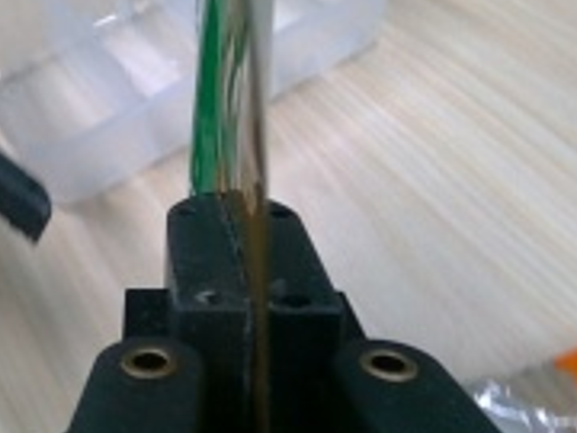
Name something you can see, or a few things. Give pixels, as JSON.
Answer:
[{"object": "packet", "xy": [232, 4]}]

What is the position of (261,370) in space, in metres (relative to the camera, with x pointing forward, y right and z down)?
(0.078, -0.003, 0.017)

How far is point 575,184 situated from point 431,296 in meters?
0.092

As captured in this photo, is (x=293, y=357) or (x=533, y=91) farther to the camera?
(x=533, y=91)

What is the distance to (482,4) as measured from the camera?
17.02 inches

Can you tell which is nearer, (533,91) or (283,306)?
(283,306)

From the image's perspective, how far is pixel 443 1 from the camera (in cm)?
43.6

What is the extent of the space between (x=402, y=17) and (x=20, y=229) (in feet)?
0.938

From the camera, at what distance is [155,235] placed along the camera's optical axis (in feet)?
1.080

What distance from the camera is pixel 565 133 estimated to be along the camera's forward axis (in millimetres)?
364

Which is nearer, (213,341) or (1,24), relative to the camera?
(213,341)

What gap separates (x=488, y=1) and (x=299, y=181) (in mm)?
177

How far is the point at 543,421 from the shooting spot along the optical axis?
0.238m

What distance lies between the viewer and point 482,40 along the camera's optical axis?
0.411m

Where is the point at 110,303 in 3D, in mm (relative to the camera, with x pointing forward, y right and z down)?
(305, -80, 39)

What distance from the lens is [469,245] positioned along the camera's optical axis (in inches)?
12.74

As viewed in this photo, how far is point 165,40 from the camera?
421 millimetres
